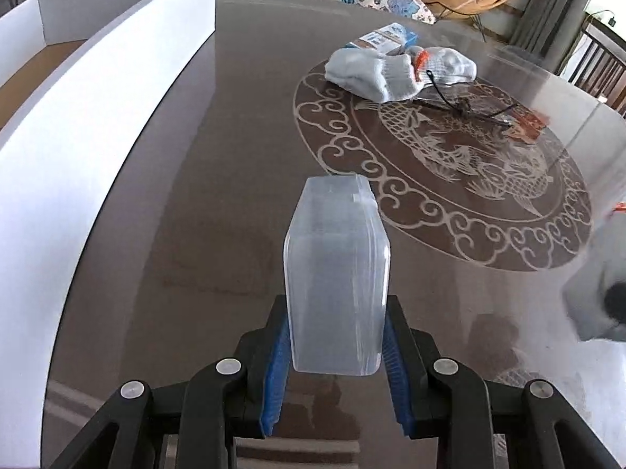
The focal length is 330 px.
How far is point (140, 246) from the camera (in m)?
0.179
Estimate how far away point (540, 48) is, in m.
1.929
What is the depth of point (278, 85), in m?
0.299
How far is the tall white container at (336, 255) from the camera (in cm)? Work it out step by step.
True size ≈ 3.3 cm
Opposite edges: (284, 270), (387, 277)
Size in pixels = √((387 - 284)² + (277 - 270)²) = 103 px
Distance = focal length × true size / size in pixels = 330 × 3.3 / 103 = 10.6 cm
